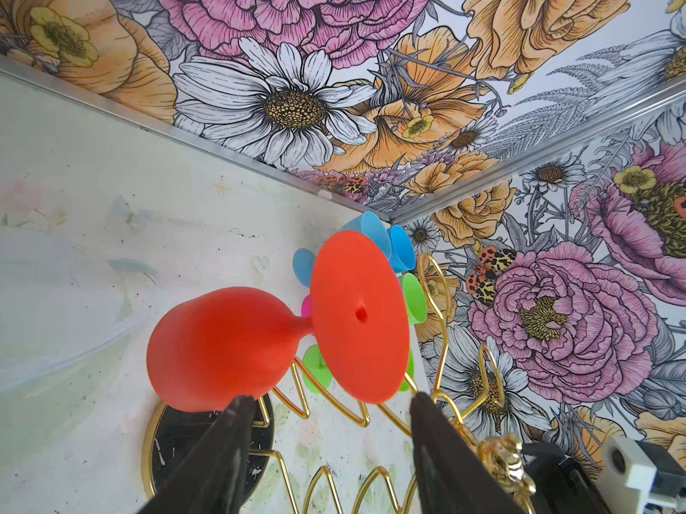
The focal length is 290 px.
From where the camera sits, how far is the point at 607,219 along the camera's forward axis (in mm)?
675

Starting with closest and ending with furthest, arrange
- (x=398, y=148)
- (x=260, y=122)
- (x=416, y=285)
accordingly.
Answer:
1. (x=260, y=122)
2. (x=416, y=285)
3. (x=398, y=148)

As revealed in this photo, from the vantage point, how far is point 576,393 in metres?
0.686

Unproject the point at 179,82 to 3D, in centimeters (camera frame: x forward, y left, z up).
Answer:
(38.7, 22.9, 22.7)

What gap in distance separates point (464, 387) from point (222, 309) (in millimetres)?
831

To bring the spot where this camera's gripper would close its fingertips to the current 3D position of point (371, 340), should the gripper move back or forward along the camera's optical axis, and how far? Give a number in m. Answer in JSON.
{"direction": "forward", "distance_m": 0.044}

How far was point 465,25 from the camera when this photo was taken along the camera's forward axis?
40.4cm

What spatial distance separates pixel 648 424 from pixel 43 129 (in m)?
1.089

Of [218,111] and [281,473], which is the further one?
[218,111]

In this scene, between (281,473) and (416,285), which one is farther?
(416,285)

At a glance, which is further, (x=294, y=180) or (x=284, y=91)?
(x=294, y=180)

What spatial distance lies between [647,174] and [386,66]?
2.063 ft

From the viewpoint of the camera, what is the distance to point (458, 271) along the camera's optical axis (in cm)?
86.6

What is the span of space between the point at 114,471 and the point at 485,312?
0.813 metres

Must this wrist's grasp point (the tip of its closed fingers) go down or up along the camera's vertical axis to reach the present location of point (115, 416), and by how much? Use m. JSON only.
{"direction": "down", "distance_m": 0.103}

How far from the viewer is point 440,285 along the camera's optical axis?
0.896m

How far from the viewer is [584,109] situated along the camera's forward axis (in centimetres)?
64.7

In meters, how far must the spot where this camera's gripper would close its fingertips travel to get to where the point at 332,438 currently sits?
0.469

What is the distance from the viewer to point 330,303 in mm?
124

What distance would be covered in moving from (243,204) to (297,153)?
0.163 meters

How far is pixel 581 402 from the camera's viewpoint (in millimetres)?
680

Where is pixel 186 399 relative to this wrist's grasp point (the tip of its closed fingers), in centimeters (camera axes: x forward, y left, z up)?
(9.3, 9.8, -3.9)

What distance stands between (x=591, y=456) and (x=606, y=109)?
71.5 centimetres

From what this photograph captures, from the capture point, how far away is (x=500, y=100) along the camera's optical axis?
0.563 m

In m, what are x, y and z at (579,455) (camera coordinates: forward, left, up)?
(0.676, -0.521, -0.409)

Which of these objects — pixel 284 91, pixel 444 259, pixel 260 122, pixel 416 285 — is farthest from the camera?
pixel 444 259

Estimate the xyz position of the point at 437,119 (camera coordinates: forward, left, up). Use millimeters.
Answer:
(573, -186, 256)
